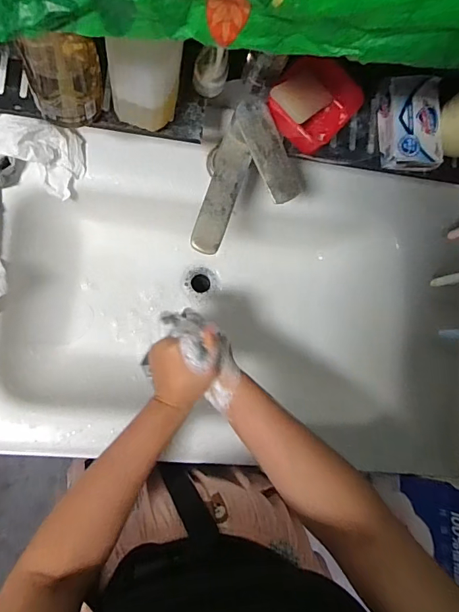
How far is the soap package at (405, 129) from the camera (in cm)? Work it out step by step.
Opposite edges: (410, 75), (409, 171)
Real size: about 11.0 cm
Size in the image = sqrt((410 - 409)^2 + (171 - 75)^2) = 96 px
Focal length: about 430 px
Distance from the camera = focal length * real size / size in the image = 430 * 11.0 / 96 = 49.3 cm
